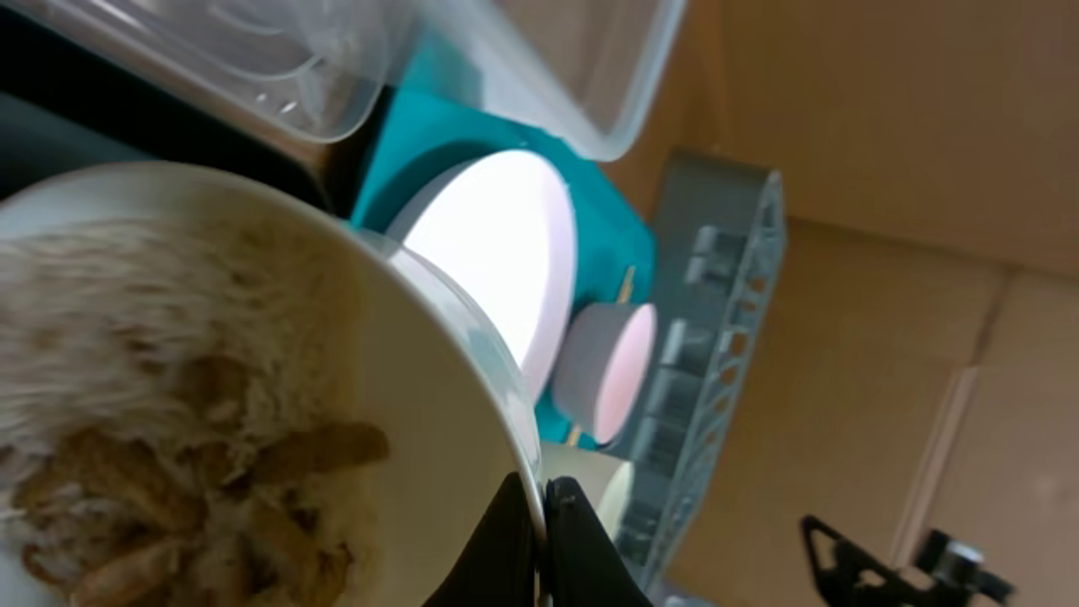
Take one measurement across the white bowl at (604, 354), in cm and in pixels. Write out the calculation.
Actual size ≈ 10.0 cm
Edge pixels: (581, 427), (622, 304)
Apparent size = √((622 - 581)² + (427 - 304)²) = 130 px
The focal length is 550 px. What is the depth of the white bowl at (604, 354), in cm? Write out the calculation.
Distance from the camera = focal length · actual size / apparent size = 550 · 10.0 / 130 = 42.3 cm
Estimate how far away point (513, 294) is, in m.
0.326
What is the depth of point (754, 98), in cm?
71.8
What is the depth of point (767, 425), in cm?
107.3
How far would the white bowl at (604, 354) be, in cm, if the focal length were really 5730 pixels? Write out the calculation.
Distance from the camera = focal length · actual size / apparent size = 5730 · 10.0 / 130 = 440.8 cm
